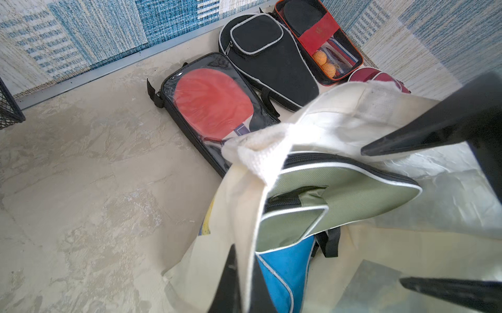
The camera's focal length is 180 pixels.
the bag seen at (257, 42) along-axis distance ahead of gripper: 417 millimeters
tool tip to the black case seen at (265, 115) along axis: 317 millimeters
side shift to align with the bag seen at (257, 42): 34 millimeters right
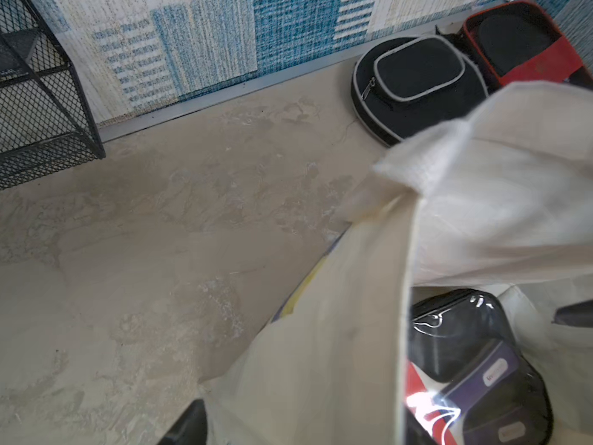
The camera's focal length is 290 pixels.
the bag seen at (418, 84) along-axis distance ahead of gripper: 398 millimeters
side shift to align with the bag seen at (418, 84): 171 millimeters right
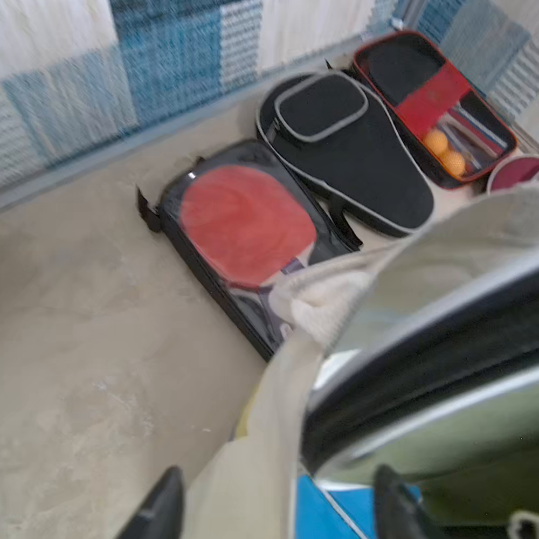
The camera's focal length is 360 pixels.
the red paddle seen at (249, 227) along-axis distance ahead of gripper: 347 millimeters
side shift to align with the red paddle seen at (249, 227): 37 millimeters left
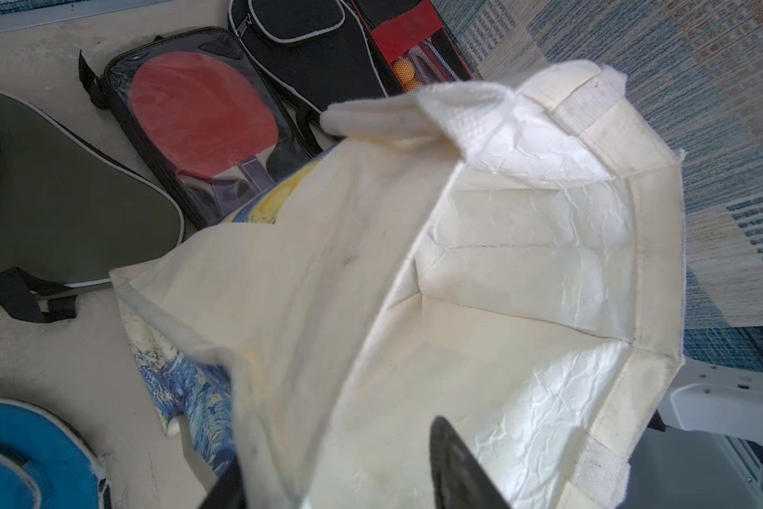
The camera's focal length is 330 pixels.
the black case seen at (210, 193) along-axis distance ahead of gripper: 286 millimeters
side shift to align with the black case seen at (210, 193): 160 millimeters left
